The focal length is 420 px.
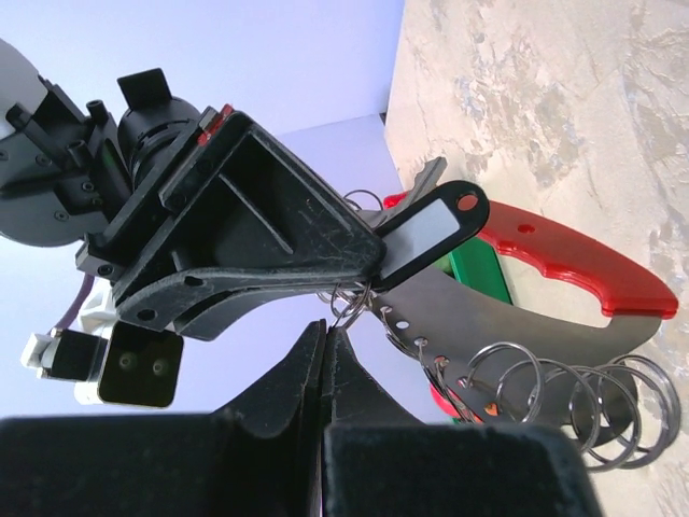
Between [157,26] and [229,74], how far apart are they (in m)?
0.14

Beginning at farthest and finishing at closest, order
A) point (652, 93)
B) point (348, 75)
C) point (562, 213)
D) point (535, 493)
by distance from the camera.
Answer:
point (348, 75)
point (562, 213)
point (652, 93)
point (535, 493)

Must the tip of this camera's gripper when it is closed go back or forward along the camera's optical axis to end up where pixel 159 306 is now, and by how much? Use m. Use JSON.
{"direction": "forward", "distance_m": 0.028}

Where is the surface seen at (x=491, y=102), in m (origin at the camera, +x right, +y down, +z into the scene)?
(0.154, -0.175, 0.459)

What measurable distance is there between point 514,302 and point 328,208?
0.44 metres

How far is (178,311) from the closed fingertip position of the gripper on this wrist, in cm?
7.6

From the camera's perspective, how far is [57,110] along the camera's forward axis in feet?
0.76

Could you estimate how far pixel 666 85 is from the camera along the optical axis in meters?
0.26

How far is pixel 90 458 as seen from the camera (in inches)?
1.22

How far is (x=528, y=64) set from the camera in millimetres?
383

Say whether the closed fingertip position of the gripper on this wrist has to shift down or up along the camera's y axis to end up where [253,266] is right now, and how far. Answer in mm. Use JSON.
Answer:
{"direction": "up", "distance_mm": 23}

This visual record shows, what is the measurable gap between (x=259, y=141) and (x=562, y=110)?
30.0cm

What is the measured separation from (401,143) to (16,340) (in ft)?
2.60

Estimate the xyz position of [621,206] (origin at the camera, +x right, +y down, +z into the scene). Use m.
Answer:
(0.207, -0.043, 0.318)

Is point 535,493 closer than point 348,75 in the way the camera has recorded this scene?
Yes

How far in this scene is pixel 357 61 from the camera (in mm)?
774

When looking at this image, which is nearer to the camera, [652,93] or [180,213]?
[180,213]

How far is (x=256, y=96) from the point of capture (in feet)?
2.60

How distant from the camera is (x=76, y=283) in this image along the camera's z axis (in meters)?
0.79

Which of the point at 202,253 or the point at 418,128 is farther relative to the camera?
the point at 418,128

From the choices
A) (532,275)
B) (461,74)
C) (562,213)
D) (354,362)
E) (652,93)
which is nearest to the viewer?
(354,362)

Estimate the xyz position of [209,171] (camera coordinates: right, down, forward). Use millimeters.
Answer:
(-57, -36, 169)

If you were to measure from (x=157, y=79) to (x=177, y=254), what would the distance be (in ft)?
0.47

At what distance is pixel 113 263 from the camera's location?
0.18 m

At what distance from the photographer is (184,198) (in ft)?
0.56

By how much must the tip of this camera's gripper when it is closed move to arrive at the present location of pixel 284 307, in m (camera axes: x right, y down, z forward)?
(-0.115, 0.060, 0.632)

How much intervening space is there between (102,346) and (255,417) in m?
0.17
